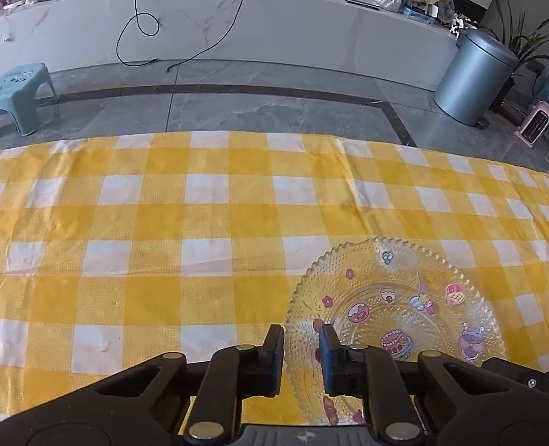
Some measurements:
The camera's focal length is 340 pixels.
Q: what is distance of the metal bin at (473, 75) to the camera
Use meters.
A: 1.088 m
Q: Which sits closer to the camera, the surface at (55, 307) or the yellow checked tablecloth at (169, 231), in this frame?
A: the surface at (55, 307)
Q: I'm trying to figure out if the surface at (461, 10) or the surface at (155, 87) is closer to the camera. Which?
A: the surface at (155, 87)
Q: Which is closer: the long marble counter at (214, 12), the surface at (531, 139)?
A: the long marble counter at (214, 12)
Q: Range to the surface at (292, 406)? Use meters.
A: 0.149 m
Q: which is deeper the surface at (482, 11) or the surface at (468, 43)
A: the surface at (482, 11)
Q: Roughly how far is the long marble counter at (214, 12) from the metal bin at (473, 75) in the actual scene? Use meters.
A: 1.019 m
